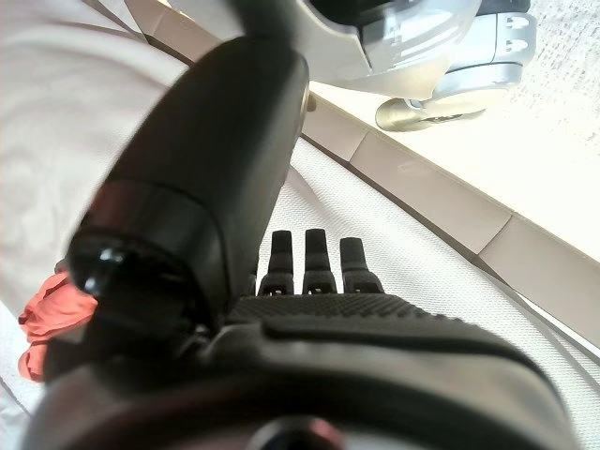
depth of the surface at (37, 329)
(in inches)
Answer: I'd say 14.5 inches.
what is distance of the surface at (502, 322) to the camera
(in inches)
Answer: Maybe 13.2 inches.
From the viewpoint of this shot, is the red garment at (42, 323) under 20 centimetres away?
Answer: No.
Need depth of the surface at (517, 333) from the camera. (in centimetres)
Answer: Roughly 33.1 centimetres from the viewpoint.
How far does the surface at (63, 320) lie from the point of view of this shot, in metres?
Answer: Looks like 0.371 metres.
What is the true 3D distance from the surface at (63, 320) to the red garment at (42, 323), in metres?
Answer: Close to 0.027 metres.
